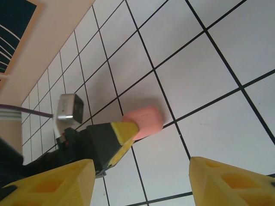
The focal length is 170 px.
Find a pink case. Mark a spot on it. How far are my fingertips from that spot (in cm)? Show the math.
Where the fingertips would meet: at (141, 167), depth ≈ 9.3 cm
Pink case: at (144, 121), depth ≈ 25.0 cm
Ahead = object depth - fingertip depth = 25.0 - 9.3 = 15.7 cm
Right of the fingertips ≈ 0.8 cm
Down from the fingertips ≈ -1.0 cm
Straight-line distance = √(ahead² + right² + down²) = √(15.7² + 0.8² + (-1.0)²) = 15.8 cm
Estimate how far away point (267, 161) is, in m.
0.18
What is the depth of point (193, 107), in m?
0.24
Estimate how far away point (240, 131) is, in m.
0.20
